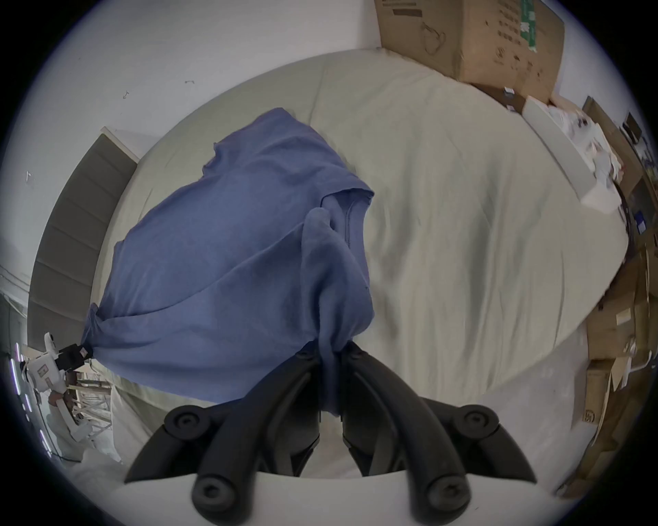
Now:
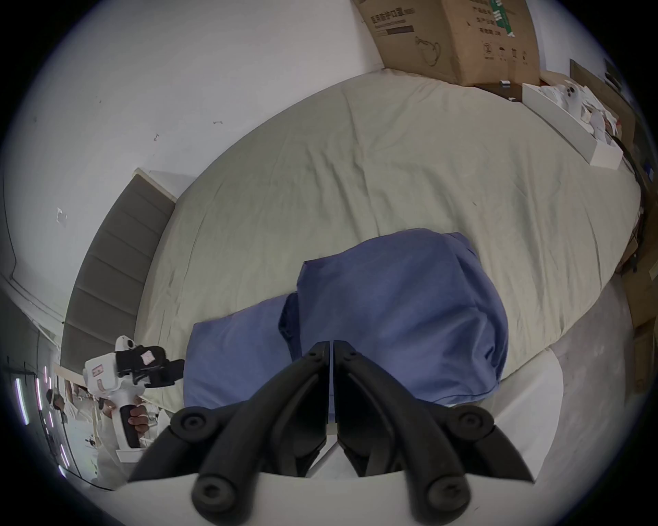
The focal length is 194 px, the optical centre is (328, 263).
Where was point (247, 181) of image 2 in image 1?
[196, 152]
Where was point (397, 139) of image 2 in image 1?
[355, 126]
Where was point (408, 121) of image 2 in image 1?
[376, 106]
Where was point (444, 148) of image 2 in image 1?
[406, 144]
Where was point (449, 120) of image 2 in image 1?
[425, 113]
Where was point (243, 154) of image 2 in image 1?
[204, 120]
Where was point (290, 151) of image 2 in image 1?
[243, 123]
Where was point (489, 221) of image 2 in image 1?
[431, 246]
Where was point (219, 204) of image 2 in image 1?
[168, 175]
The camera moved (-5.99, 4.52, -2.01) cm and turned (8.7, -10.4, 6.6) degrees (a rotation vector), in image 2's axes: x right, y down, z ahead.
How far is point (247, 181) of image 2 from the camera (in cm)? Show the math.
Match in image 1: (196, 152)
Lens distortion: too large to triangulate
Depth by eye ≈ 48.1 cm
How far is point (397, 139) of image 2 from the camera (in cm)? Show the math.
Match in image 1: (355, 126)
Lens distortion: too large to triangulate
Depth by eye ≈ 30.1 cm
